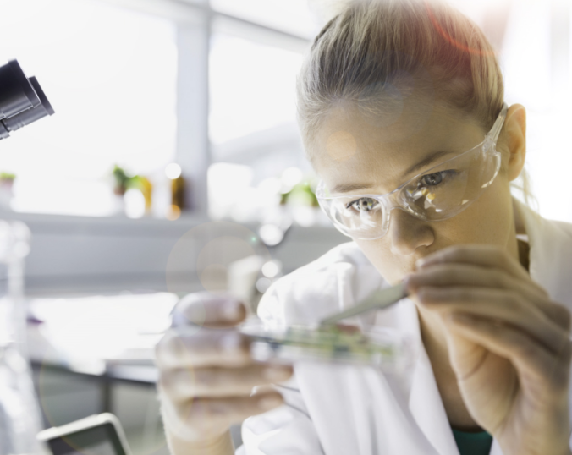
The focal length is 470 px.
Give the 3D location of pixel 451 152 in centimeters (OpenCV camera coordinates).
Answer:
(9, -4, 28)

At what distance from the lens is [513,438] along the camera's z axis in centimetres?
24

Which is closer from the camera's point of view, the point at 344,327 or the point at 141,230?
the point at 344,327

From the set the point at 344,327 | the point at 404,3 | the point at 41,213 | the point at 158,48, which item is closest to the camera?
the point at 344,327

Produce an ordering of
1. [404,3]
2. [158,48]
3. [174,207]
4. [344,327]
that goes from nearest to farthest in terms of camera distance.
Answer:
[344,327], [404,3], [158,48], [174,207]

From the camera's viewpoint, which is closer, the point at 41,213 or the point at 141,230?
the point at 41,213

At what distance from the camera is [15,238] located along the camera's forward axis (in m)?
0.32

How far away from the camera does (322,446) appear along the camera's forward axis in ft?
1.36

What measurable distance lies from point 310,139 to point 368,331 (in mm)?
147

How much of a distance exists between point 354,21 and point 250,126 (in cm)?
9

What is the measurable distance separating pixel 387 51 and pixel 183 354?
0.20 m

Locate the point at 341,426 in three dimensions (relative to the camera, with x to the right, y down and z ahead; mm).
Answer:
(45, 163, 392)

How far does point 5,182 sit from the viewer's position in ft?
4.15

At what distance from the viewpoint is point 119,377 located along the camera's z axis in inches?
14.6

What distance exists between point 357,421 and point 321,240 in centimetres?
14

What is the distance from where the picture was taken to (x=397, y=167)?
0.27 metres

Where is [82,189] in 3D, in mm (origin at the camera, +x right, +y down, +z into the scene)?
(-298, -56, 677)

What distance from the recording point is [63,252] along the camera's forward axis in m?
0.86

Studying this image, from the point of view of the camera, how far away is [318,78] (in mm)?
297

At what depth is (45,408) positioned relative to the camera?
1.17ft

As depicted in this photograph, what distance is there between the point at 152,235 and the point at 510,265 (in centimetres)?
131

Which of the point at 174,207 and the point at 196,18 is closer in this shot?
the point at 196,18

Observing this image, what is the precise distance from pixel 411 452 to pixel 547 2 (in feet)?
0.96
